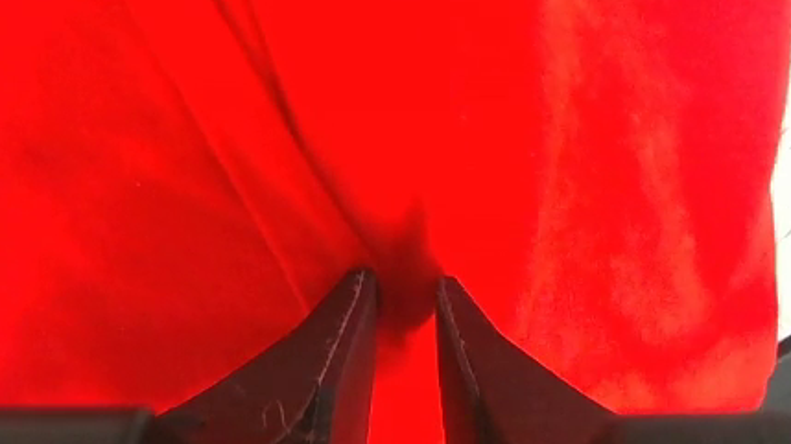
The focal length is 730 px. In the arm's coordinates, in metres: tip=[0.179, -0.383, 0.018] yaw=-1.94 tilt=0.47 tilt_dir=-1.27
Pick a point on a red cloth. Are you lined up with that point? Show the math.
Red cloth: pixel (205, 32)
Where the gripper would land: (399, 287)
Gap right in the image ≈ -0.029 m
Gap up in the image ≈ 0.056 m
Image right, in the arm's axes = (cos(yaw), sin(yaw)) = (cos(-1.94), sin(-1.94)) = (-0.361, -0.933)
Image up, in the arm's axes = (-sin(yaw), cos(yaw)) = (0.933, -0.361)
Move = gap right * image right + gap up * image up = -0.029 * (-0.361, -0.933) + 0.056 * (0.933, -0.361) = (0.063, 0.007) m
Target = tip + move = (0.179, -0.383) + (0.063, 0.007) = (0.242, -0.376) m
Distance to move = sqrt(0.063^2 + 0.007^2) = 0.063 m
Lined up (within 0.02 m)? 0.063 >= 0.02, so no
